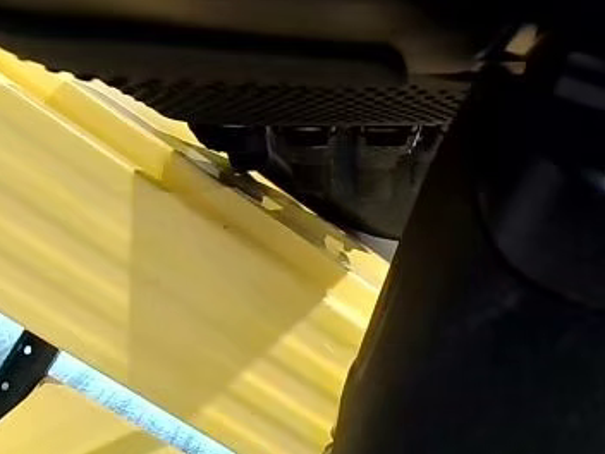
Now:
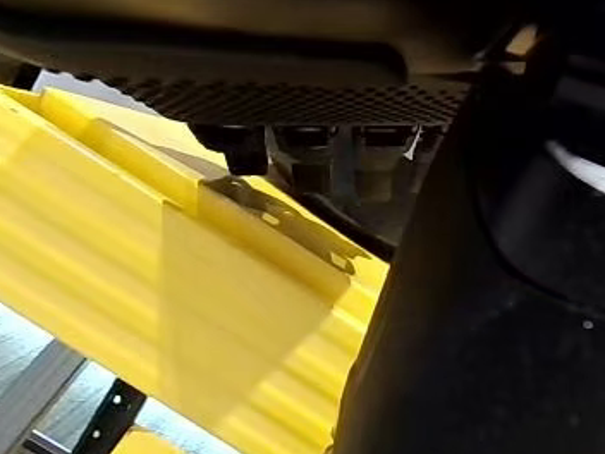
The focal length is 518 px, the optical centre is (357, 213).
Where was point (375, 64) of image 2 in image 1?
on the gripper
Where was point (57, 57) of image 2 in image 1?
on the gripper
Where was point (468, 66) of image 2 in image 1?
on the gripper
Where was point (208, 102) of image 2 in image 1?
on the gripper
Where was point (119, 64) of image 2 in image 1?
on the gripper
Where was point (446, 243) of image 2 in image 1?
on the gripper
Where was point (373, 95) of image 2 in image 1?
on the gripper
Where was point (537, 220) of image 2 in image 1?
on the gripper
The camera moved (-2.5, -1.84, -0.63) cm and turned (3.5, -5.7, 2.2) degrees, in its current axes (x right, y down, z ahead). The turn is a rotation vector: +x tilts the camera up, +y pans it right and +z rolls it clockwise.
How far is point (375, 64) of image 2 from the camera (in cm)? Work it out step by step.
Match in image 1: it moves with the camera, so can't triangulate
Estimated depth ~ 6.3 cm
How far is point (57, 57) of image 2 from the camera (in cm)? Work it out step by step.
Match in image 1: it moves with the camera, so can't triangulate
Estimated depth ~ 6.2 cm
